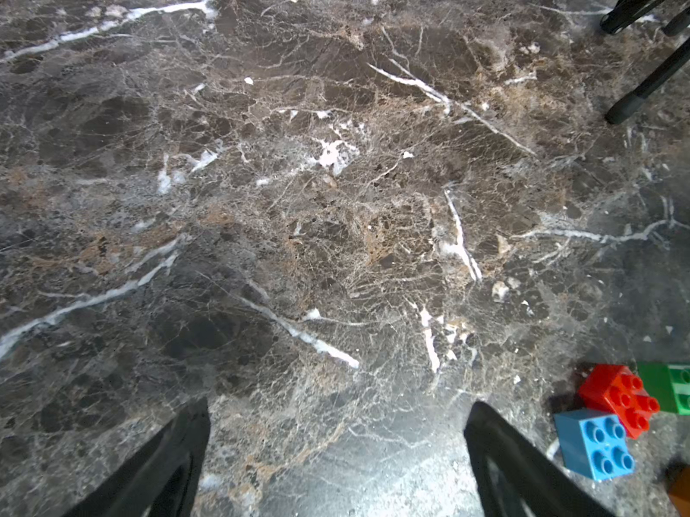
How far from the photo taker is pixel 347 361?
187 millimetres

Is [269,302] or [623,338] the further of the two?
[623,338]

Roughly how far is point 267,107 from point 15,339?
20.2 centimetres

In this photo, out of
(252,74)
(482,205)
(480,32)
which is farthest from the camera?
(480,32)

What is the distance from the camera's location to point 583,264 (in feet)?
0.835

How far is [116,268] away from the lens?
167 millimetres

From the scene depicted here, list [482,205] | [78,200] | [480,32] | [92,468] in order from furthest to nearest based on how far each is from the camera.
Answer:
[480,32], [482,205], [78,200], [92,468]

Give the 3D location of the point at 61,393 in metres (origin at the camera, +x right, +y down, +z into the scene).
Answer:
(-0.149, 0.067, 0.147)

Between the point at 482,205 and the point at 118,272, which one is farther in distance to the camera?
the point at 482,205

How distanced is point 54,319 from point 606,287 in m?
0.394

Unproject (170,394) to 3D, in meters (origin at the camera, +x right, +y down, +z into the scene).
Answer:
(-0.097, 0.071, 0.159)

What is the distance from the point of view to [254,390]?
17.0 centimetres

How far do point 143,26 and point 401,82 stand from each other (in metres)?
0.210

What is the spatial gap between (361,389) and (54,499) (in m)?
0.162

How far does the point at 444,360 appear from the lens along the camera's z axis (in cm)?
20.4

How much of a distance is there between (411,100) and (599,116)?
211 millimetres

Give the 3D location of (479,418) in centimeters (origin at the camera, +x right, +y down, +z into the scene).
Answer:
(4.1, 4.6, 9.1)

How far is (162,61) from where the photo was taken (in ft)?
0.679

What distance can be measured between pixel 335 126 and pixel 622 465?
28.6 cm

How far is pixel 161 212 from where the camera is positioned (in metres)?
0.181

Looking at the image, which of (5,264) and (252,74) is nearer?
(5,264)

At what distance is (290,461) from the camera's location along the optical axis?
0.167 metres

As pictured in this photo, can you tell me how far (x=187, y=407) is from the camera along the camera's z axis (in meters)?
0.160
